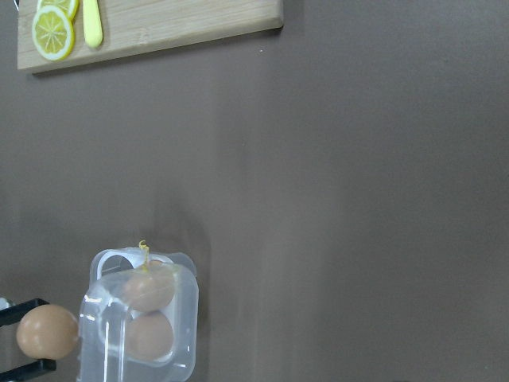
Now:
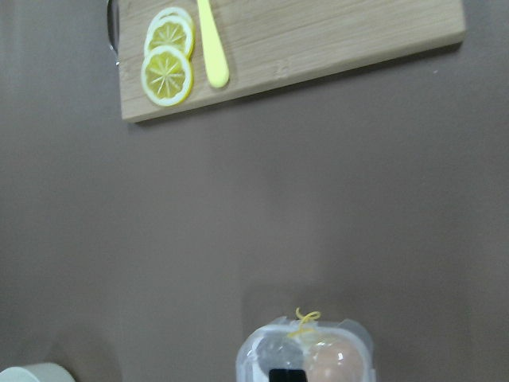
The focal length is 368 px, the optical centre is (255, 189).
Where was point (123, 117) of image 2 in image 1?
[18, 67]
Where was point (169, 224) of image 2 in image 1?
[52, 167]
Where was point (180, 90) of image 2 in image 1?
[62, 47]
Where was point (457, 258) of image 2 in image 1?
[260, 206]
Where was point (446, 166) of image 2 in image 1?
[260, 131]
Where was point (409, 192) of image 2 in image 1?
[232, 150]
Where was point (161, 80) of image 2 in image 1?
[48, 36]
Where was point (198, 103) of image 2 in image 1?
[79, 61]
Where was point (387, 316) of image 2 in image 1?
[207, 251]
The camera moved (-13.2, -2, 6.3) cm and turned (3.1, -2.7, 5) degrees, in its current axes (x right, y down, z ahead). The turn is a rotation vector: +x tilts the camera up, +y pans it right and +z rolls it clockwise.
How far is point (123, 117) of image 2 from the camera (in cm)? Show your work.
Same point in image 1: (18, 67)
Lens distortion: small
With the camera's turn undone = (18, 67) rotated by (-3.1, 2.7, -5) degrees = (37, 111)
Parallax in x = 37 - 123 = -86 px
Pixels from centre = 37 - 255 = -218 px
Depth = (focal length * move right - pixels from centre * move ahead) / parallax = (368 * (-13.2) - (-218) * 6.3) / (-86) = (-4857.6 - (-1373.4)) / (-86) = -3484.2 / (-86) = 40.5 cm
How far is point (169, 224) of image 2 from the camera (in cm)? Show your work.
Same point in image 1: (52, 167)
Lens distortion: small
With the camera's turn undone = (52, 167) rotated by (-3.1, 2.7, -5) degrees = (74, 204)
Parallax in x = 74 - 169 = -95 px
Pixels from centre = 74 - 255 = -181 px
Depth = (focal length * move right - pixels from centre * move ahead) / parallax = (368 * (-13.2) - (-181) * 6.3) / (-95) = (-4857.6 - (-1140.3)) / (-95) = -3717.3 / (-95) = 39.1 cm
